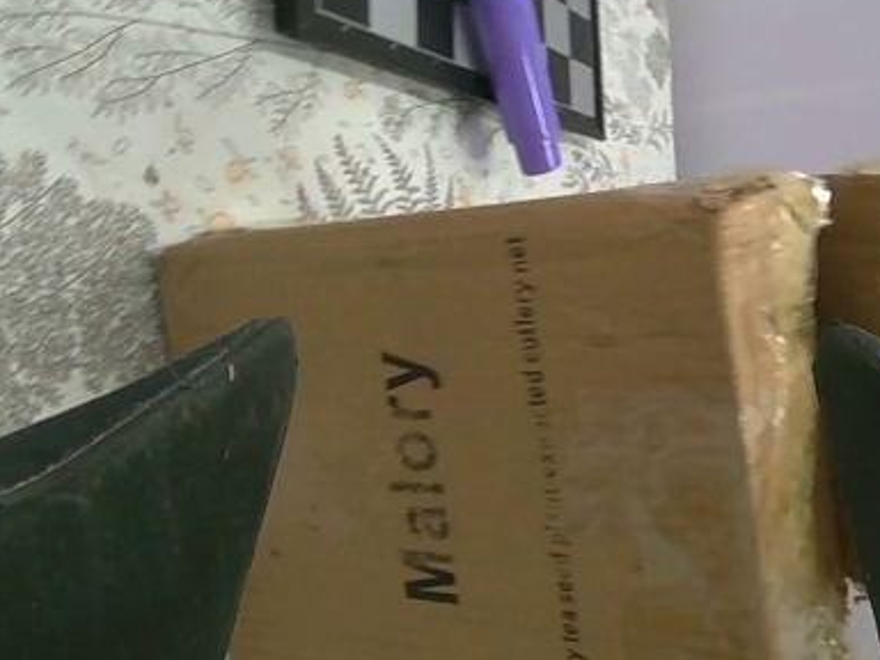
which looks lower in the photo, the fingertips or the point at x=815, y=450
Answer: the point at x=815, y=450
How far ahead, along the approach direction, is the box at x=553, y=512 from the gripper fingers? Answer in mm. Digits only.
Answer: 19
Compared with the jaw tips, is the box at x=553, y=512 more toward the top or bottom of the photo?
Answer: bottom
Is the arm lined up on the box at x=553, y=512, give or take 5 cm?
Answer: no
